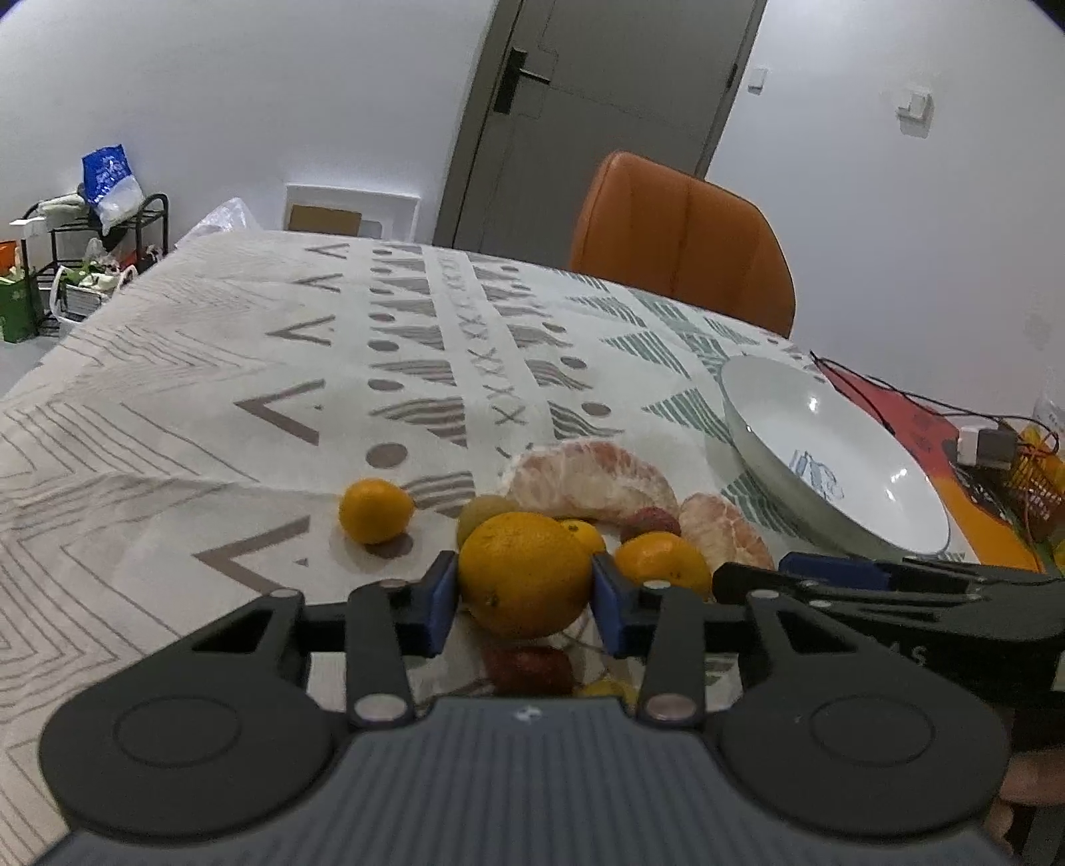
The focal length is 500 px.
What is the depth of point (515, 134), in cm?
138.2
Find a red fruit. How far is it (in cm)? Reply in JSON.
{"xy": [528, 670], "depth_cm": 13.3}
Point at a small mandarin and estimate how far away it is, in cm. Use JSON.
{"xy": [375, 511], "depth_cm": 17.0}
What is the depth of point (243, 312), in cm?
27.6
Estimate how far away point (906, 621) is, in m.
0.100
